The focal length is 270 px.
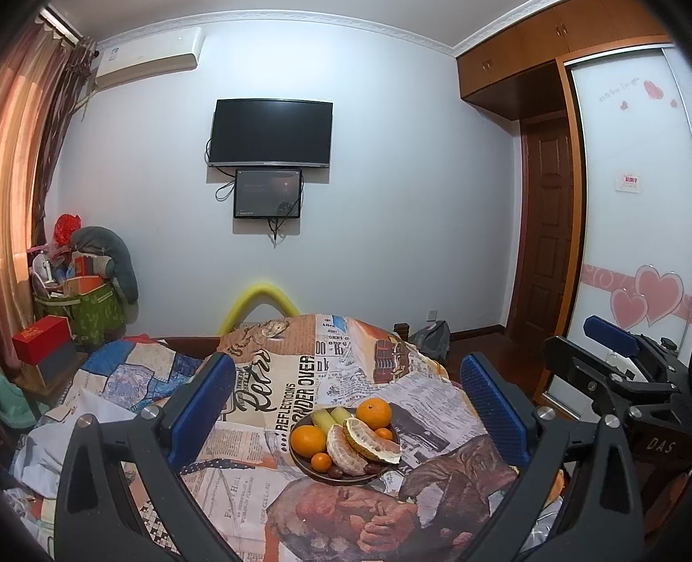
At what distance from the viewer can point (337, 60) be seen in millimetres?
1430

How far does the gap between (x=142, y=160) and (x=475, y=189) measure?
2441 millimetres

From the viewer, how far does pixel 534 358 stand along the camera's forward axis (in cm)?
182.9

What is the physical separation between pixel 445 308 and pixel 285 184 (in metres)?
1.532

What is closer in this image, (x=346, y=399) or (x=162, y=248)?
(x=346, y=399)

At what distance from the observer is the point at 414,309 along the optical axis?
6.644 ft

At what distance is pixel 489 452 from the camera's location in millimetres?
395

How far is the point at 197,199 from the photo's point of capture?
56.36 inches

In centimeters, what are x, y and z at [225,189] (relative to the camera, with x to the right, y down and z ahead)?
(-72.9, -54.6, 147.0)

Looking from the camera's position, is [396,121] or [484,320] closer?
[396,121]

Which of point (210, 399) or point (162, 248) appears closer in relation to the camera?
point (210, 399)

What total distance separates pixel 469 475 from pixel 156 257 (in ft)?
6.002

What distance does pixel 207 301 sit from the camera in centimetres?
157.6

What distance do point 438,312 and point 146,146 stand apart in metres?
2.457

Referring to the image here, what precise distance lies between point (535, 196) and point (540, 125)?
0.662m

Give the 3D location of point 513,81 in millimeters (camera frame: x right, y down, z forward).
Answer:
(1132, -1345, 1215)

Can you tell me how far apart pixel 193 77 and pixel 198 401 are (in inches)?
79.38

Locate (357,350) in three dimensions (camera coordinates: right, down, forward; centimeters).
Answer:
(3.5, 21.5, 82.6)

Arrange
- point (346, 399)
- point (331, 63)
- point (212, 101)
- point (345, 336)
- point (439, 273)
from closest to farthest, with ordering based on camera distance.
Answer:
point (346, 399)
point (345, 336)
point (212, 101)
point (331, 63)
point (439, 273)

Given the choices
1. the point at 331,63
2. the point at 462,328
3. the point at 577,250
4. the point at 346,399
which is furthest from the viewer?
the point at 462,328

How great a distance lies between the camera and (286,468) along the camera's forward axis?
1.182 ft

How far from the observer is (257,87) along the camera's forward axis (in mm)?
1355

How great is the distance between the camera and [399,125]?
1.661 meters
